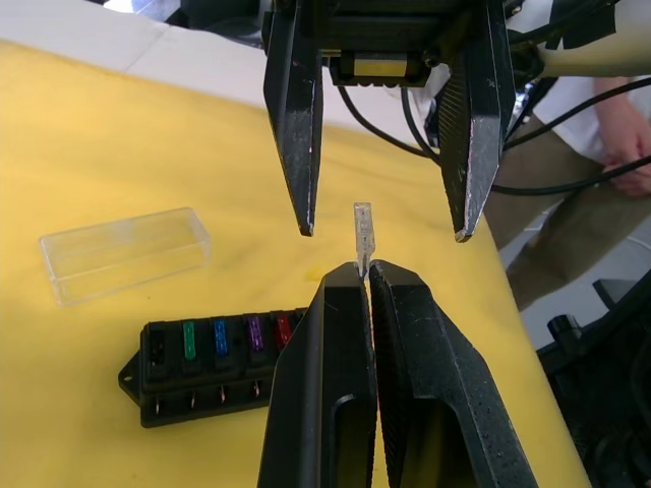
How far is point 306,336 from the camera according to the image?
7.0 centimetres

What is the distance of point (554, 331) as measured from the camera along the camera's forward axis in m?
0.699

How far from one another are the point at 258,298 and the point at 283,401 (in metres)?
0.217

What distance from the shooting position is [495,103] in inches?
4.12

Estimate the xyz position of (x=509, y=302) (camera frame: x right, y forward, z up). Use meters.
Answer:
(0.158, 0.340, -0.054)

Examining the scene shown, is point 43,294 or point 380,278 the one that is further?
point 43,294

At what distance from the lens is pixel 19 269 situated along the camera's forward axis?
249mm

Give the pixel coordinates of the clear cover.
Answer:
(125, 253)

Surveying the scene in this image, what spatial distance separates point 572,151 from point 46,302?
904mm

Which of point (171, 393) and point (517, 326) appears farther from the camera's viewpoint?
point (517, 326)

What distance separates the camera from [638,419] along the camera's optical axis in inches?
12.16

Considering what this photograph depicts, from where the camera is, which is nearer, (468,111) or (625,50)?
(468,111)

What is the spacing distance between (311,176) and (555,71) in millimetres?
232

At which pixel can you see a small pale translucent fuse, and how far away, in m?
[362,230], 0.097 m

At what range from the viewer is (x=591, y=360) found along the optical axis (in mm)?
503

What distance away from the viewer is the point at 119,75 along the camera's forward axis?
470 mm

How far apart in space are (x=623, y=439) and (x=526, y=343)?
4.45 inches

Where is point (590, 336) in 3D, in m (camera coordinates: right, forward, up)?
(0.351, 0.520, -0.127)

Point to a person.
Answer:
(611, 131)

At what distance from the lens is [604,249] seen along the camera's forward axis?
2.947 feet
